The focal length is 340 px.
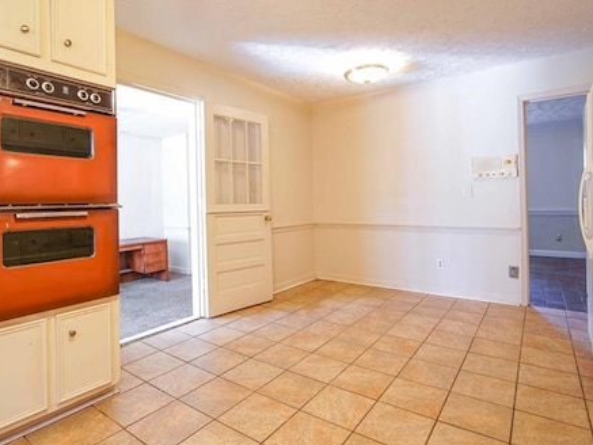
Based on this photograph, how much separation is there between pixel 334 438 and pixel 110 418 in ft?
3.76

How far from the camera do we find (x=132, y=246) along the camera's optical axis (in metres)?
4.67

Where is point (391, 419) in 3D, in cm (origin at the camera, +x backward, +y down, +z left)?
(-181, 98, -47)

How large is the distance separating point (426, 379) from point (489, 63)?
9.75 feet

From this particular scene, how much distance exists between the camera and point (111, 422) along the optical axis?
5.91 ft

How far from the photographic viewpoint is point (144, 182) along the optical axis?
5.57 metres

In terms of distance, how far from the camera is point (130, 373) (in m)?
2.29

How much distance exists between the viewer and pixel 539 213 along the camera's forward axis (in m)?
6.44

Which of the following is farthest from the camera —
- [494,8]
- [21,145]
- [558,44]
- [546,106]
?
[546,106]

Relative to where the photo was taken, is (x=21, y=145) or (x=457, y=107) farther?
(x=457, y=107)

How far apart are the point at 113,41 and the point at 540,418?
9.96 ft

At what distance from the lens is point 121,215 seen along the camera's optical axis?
5.18 m

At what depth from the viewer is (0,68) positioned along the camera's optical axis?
1.49 m

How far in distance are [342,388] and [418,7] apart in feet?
8.30

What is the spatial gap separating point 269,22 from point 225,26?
0.34 metres

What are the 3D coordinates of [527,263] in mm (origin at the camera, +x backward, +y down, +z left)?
(-3488, 390, -2269)

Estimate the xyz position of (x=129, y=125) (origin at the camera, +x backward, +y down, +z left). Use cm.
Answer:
(-470, -138, 235)

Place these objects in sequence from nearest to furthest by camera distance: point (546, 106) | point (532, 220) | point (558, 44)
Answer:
point (558, 44), point (546, 106), point (532, 220)

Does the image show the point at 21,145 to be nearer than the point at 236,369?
Yes

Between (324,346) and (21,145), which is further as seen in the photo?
(324,346)

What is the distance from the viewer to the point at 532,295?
397cm

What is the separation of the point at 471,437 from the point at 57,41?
278 centimetres

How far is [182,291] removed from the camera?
14.4 feet
